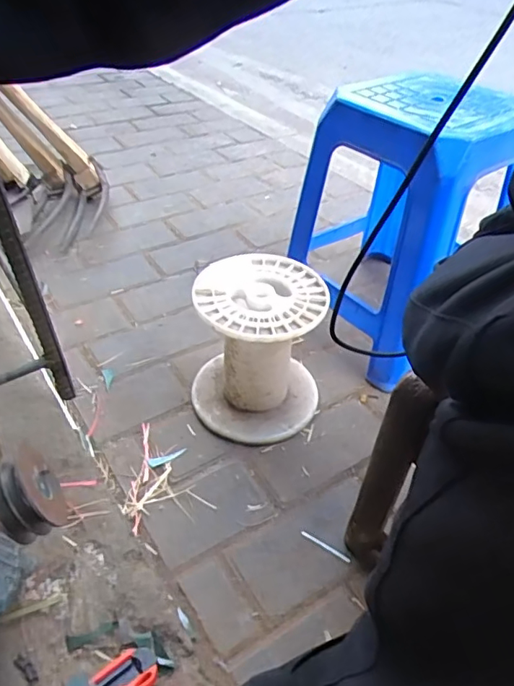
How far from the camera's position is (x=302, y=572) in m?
0.705

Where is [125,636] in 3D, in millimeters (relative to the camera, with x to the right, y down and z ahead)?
(-122, 272, 485)

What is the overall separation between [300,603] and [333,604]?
4.3 cm

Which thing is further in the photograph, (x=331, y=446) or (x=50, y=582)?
(x=331, y=446)

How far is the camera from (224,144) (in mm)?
1975

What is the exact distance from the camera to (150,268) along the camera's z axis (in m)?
1.273

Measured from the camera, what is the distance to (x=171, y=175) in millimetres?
1757

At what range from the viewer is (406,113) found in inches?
30.66

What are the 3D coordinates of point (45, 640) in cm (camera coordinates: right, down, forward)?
(-19.3, 27.2, 47.7)

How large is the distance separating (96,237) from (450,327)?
1252 mm

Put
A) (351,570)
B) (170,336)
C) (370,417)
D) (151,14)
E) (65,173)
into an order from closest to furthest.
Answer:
(151,14)
(351,570)
(370,417)
(170,336)
(65,173)

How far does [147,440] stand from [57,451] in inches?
9.66

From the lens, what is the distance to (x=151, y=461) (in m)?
0.833

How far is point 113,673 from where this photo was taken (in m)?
0.453

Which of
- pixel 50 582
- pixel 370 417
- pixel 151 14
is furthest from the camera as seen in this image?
pixel 370 417

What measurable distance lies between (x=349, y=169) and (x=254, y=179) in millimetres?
313

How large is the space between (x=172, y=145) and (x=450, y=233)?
1475 mm

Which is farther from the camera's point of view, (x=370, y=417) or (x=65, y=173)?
(x=65, y=173)

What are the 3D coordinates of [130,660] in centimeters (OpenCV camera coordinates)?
(-11.1, 27.7, 45.8)

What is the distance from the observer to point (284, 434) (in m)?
0.869

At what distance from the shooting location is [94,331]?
1.084 metres

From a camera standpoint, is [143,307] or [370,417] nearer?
[370,417]

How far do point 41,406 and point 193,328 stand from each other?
17.58 inches
